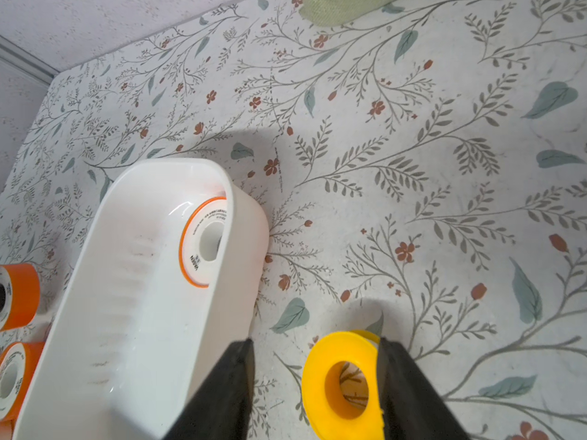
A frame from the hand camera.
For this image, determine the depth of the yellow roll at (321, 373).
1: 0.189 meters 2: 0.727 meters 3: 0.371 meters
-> 1
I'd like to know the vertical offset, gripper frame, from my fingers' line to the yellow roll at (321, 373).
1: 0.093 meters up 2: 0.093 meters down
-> 2
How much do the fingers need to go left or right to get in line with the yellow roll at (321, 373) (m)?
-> 0.004 meters to the right
